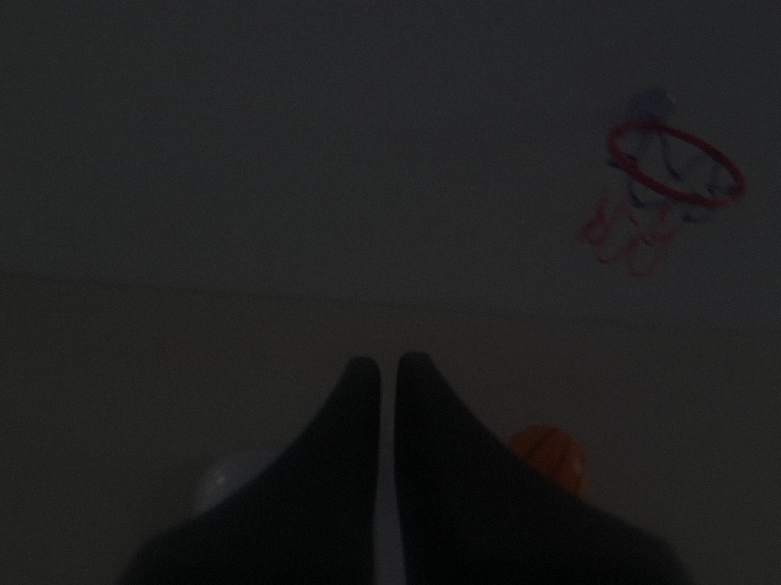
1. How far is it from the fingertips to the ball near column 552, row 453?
About 320 mm
